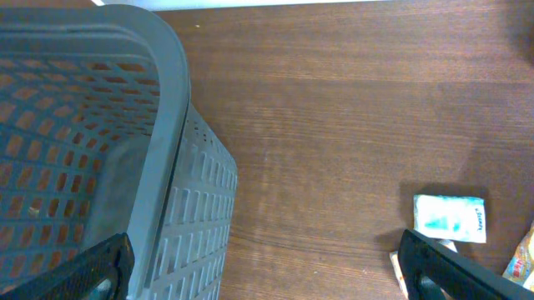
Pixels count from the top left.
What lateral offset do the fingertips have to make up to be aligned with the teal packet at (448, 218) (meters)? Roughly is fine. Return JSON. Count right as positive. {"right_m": 0.23}
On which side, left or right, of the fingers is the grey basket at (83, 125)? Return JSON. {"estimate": "left"}
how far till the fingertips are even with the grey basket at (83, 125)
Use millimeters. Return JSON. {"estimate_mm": 283}
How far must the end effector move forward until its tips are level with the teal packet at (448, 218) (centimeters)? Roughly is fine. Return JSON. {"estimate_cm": 19}
